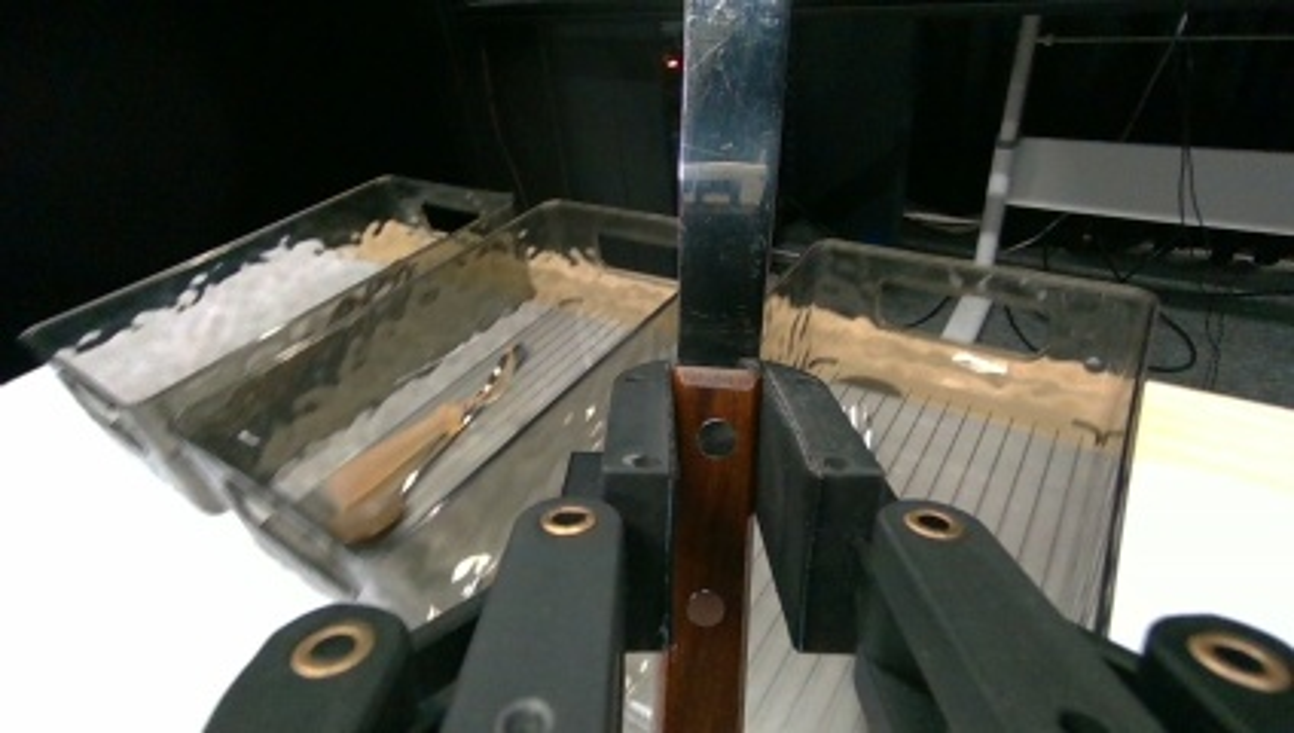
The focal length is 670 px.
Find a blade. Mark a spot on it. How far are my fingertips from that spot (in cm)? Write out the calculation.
Where the fingertips would meet: at (699, 405), depth: about 11.2 cm
Blade: at (733, 157), depth: about 8.5 cm
Forward = object depth - fingertip depth = 8.5 - 11.2 = -2.7 cm
Right of the fingertips: about 0.2 cm
Down from the fingertips: about -3.3 cm
Total distance = sqrt(forward^2 + right^2 + down^2) = sqrt((-2.7)^2 + 0.2^2 + (-3.3)^2) = 4.3 cm
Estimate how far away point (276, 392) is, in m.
0.325
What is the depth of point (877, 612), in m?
0.069
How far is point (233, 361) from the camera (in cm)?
33.0
